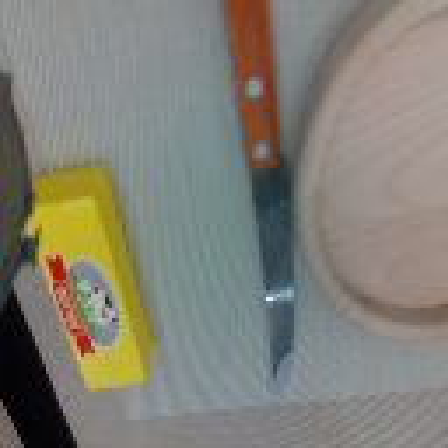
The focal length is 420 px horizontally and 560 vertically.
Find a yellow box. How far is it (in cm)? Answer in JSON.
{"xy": [82, 257], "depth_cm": 21.0}
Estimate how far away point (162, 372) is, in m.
0.256
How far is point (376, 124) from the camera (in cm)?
19.3
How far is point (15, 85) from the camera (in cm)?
18.2
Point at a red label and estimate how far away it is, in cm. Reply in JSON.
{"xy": [57, 267], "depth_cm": 21.2}
